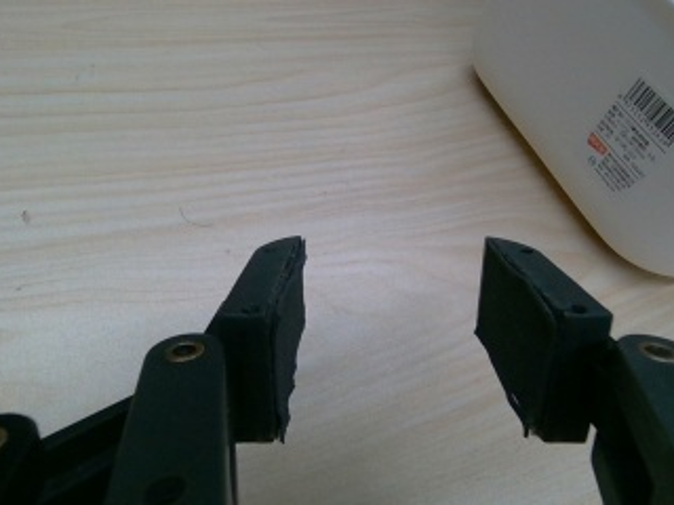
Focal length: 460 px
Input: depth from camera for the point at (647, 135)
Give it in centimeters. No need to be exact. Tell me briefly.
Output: I'd say 15 centimetres.
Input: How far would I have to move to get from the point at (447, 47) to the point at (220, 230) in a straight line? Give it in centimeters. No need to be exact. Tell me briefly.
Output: Somewhere around 18 centimetres.
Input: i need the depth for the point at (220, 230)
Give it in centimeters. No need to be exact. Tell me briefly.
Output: Depth: 17 centimetres.
